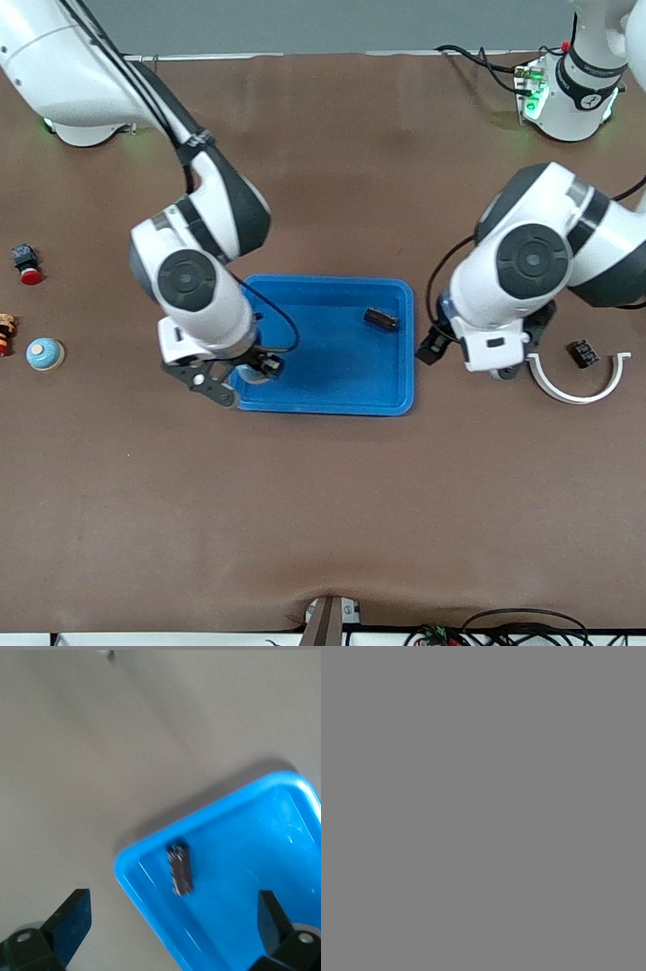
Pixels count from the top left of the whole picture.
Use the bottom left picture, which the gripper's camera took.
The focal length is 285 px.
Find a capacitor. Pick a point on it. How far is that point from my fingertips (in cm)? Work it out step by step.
Where the fingertips would meet: at (174, 905), depth ≈ 16.4 cm
Capacitor: at (181, 869), depth ≈ 35.0 cm
Ahead = object depth - fingertip depth = 35.0 - 16.4 = 18.6 cm
Right of the fingertips ≈ -0.3 cm
Down from the fingertips ≈ 2.6 cm
Total distance = √(ahead² + right² + down²) = √(18.6² + (-0.3)² + 2.6²) = 18.8 cm
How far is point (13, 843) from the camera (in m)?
0.406
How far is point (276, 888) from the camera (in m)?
0.371
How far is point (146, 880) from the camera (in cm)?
38.6
